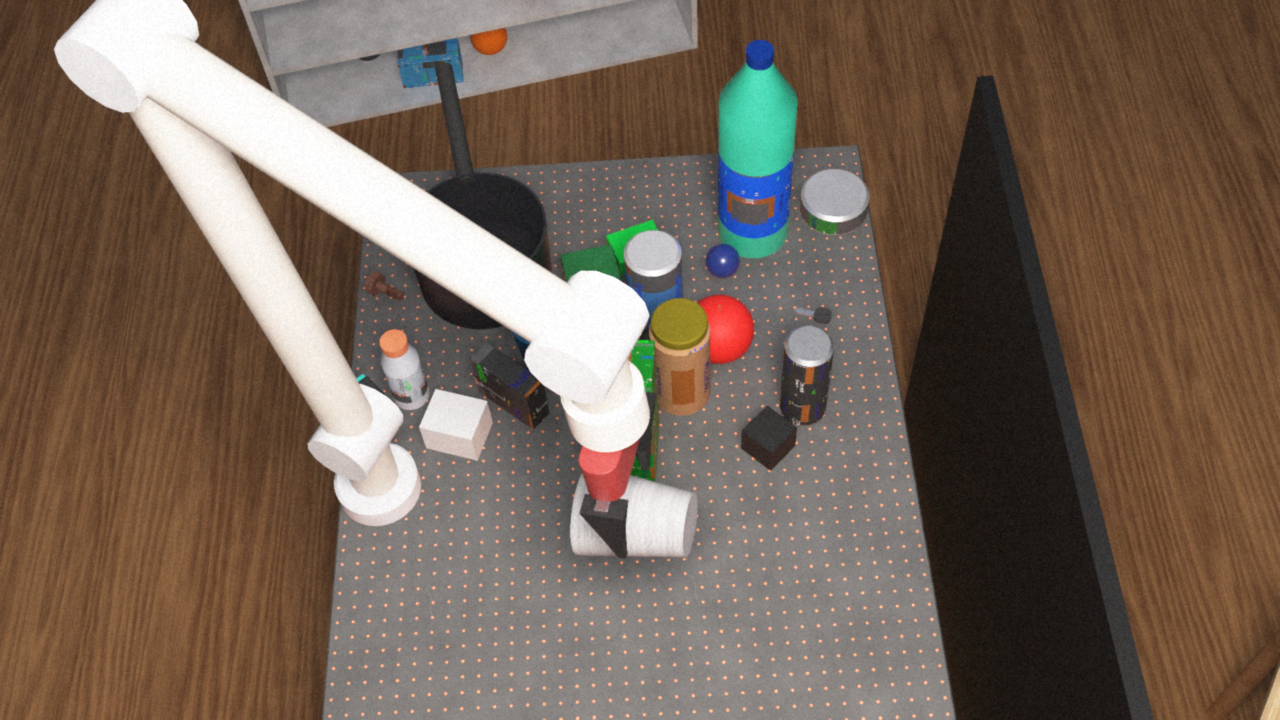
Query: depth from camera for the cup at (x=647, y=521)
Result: about 1.28 meters
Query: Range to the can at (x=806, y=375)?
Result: about 1.50 meters
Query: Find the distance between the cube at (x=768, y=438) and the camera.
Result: about 1.54 meters
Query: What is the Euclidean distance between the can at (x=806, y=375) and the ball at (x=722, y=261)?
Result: about 0.24 meters
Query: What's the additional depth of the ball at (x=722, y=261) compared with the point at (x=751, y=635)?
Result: about 0.22 meters
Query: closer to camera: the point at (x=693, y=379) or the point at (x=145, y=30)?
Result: the point at (x=145, y=30)
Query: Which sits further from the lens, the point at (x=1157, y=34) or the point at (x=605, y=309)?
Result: the point at (x=1157, y=34)
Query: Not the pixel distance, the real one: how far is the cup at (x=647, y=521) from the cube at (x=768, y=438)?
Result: about 0.30 meters
